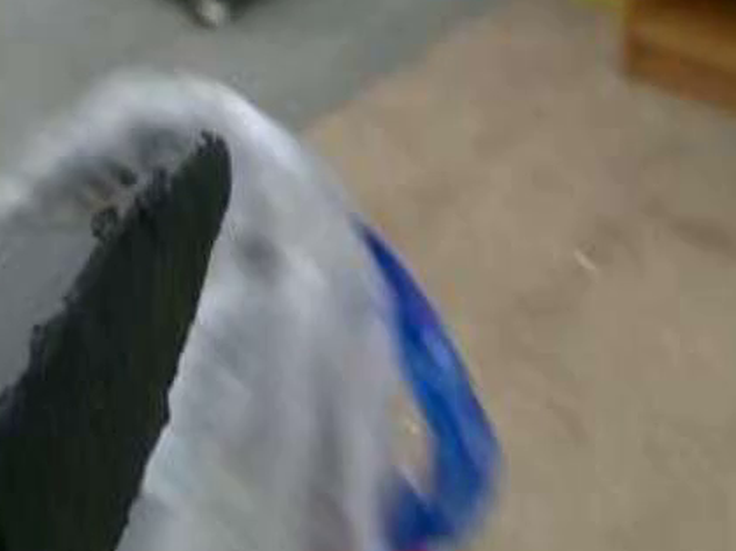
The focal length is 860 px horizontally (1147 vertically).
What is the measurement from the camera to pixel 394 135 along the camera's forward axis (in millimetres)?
1331

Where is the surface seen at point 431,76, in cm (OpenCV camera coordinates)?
(10.9, -25.5, 145.0)

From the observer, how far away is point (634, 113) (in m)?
1.26

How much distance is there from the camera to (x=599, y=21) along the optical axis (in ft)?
4.87

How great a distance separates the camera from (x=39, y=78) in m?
1.69

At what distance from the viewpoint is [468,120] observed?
4.355 feet

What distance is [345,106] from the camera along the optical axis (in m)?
1.42

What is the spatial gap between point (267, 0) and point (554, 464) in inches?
45.96

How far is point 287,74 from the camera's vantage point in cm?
153.8

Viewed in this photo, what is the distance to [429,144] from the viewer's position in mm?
1297

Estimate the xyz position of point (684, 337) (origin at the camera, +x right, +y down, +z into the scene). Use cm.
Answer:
(35.1, 5.4, 92.1)

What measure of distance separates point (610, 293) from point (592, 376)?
11.6 cm

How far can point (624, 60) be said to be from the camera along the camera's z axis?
130.9 cm

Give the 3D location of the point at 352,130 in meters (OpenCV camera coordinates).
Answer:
(-0.021, -0.172, 1.362)
